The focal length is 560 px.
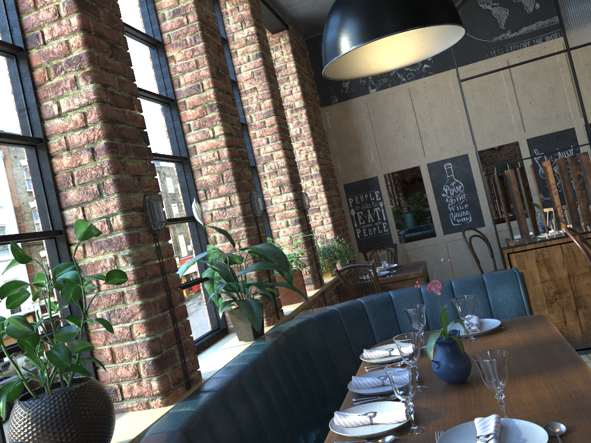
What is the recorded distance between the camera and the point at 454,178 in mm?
5924

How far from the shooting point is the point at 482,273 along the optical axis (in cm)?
551

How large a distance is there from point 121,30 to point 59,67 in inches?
13.9

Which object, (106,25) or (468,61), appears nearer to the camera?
(106,25)

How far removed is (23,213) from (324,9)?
171 inches

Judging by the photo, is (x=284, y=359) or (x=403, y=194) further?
(x=403, y=194)

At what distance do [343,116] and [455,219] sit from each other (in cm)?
161

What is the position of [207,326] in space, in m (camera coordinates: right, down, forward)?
(-0.48, 0.57, 3.02)

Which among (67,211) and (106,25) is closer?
(67,211)

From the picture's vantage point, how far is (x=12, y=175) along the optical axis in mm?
1837

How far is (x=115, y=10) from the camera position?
2179 millimetres

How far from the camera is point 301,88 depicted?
5.47m

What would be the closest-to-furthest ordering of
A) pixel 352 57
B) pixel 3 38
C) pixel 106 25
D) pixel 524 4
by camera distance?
pixel 3 38
pixel 106 25
pixel 352 57
pixel 524 4

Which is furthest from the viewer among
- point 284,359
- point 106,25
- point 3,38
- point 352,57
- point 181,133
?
point 181,133

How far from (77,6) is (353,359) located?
2.23 m

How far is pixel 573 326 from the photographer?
409cm

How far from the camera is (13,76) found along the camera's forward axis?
1.95 m

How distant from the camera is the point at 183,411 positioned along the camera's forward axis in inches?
71.6

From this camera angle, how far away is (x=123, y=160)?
1993 mm

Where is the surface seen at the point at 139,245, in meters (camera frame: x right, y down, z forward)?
(-0.56, 0.09, 1.97)

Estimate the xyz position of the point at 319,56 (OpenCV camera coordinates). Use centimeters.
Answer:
(25, -183, 622)

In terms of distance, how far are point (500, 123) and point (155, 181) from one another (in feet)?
14.8

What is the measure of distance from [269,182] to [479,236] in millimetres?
2494
